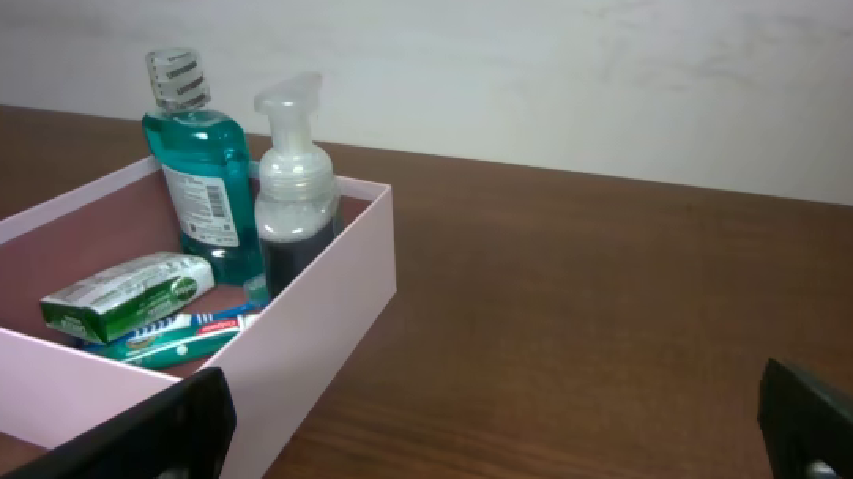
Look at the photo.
How much left-right adjustment before the fingers are lined up with the box at (52, 389) (cm)? Return JSON. Use signs: + is right.
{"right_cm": -19.4}
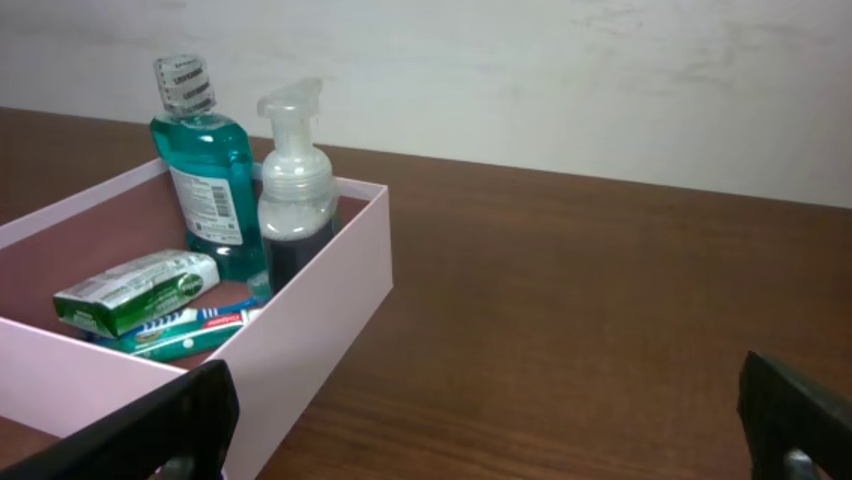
How much left-right adjustment before the fingers are lined up with the box at (65, 381) (cm)? Return JSON. Use signs: + is right.
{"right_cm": -19.3}
